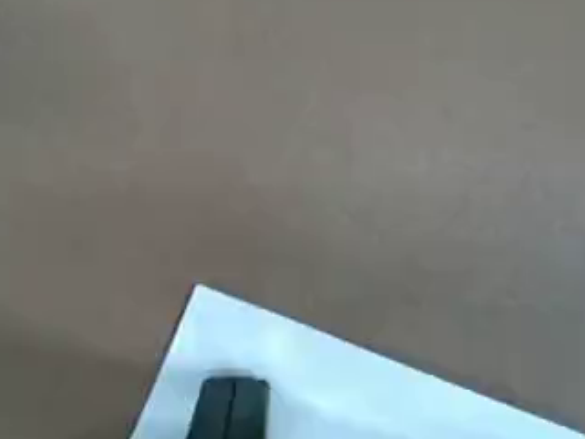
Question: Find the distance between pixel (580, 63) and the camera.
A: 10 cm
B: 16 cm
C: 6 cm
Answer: B

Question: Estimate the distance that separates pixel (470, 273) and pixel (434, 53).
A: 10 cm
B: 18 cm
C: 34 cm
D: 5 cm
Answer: D

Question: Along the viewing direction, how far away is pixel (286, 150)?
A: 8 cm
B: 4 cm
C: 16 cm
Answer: C

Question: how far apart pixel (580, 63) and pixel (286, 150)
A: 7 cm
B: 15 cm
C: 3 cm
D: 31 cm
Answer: A

